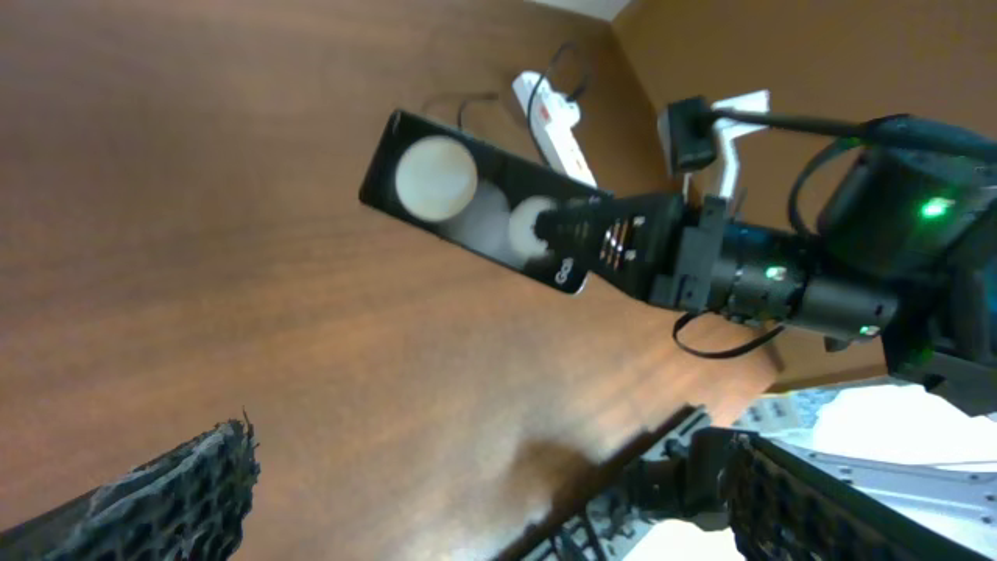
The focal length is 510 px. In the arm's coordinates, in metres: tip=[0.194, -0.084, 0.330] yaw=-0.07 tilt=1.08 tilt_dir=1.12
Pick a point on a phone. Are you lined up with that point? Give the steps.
Phone: at (447, 184)
Where the gripper would land if lowered straight down: (209, 528)
Gap right in the picture ≈ 0.068 m
Gap up in the picture ≈ 0.209 m
Picture right, in the arm's axes = (cos(yaw), sin(yaw)) = (cos(-0.07), sin(-0.07)) = (0.998, -0.070)
Picture up, in the arm's axes = (-sin(yaw), cos(yaw)) = (0.070, 0.998)
Move = gap right * picture right + gap up * picture up = 0.068 * (0.998, -0.070) + 0.209 * (0.070, 0.998) = (0.082, 0.204) m
Target = tip + move = (0.194, -0.084) + (0.082, 0.204) = (0.276, 0.120) m
Distance to move = sqrt(0.082^2 + 0.204^2) = 0.220 m
Lined up (within 0.02 m)? 0.220 >= 0.02, so no
